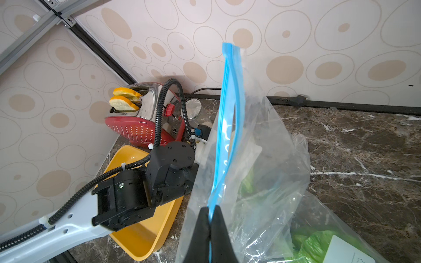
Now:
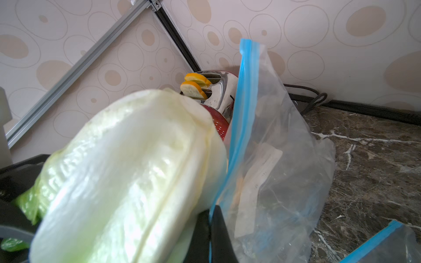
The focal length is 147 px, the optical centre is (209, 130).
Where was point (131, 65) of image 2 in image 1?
[47, 86]
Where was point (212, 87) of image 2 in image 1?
[142, 99]
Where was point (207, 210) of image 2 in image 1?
moved
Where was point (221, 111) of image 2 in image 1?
[154, 120]
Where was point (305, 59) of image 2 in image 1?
[217, 67]
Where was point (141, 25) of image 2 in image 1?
[53, 42]
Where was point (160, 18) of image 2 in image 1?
[77, 34]
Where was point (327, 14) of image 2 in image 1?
[219, 33]
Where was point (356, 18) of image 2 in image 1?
[237, 36]
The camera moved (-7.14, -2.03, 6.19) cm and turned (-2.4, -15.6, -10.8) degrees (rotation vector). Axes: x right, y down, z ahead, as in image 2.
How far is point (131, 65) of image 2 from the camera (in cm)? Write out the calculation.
Same point in image 1: (47, 86)
Lens distortion: small, but non-square pixels can throw off triangulation
Depth ≈ 63.7 cm
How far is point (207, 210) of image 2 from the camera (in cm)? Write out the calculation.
Same point in image 1: it moved, so can't triangulate
Depth ≈ 8.5 cm
